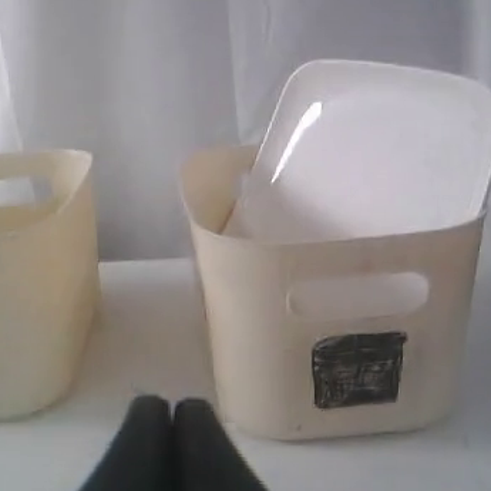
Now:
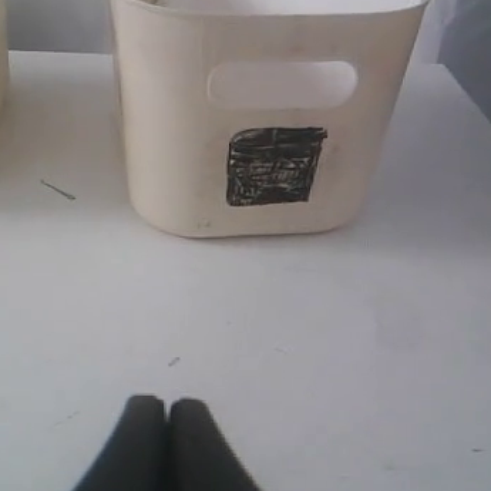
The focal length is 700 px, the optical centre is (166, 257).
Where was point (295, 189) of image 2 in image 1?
[382, 391]
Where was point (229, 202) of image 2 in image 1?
[318, 406]
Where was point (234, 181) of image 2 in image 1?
[320, 386]
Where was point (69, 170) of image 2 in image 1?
[158, 375]
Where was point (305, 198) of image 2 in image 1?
[393, 398]
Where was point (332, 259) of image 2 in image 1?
[429, 460]
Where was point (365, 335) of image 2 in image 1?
out of view
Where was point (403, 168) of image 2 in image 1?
out of view
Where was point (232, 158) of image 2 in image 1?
[316, 365]
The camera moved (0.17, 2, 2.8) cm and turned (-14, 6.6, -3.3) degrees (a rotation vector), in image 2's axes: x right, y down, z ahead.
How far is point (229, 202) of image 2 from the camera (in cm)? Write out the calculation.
Same point in image 1: (318, 406)
Lens distortion: small
With the camera's turn undone = (318, 406) rotated by (14, -6.6, 3.3) degrees = (229, 237)
Parallax in y = 237 - 202 = 35 px
Pixels from centre = 237 - 257 = -20 px
Depth = (focal length * move down - pixels from centre * move ahead) / parallax = (700 * 2 - (-20) * 2.8) / 35 = (1400 - (-56)) / 35 = 1456 / 35 = 41.6 cm
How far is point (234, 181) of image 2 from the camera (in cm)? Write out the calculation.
Same point in image 1: (320, 386)
Lens distortion: small
With the camera's turn undone = (320, 386) rotated by (14, -6.6, 3.3) degrees = (233, 219)
Parallax in y = 219 - 181 = 38 px
Pixels from centre = 219 - 257 = -38 px
Depth = (focal length * move down - pixels from centre * move ahead) / parallax = (700 * 2 - (-38) * 2.8) / 38 = (1400 - (-106.4)) / 38 = 1506.4 / 38 = 39.6 cm
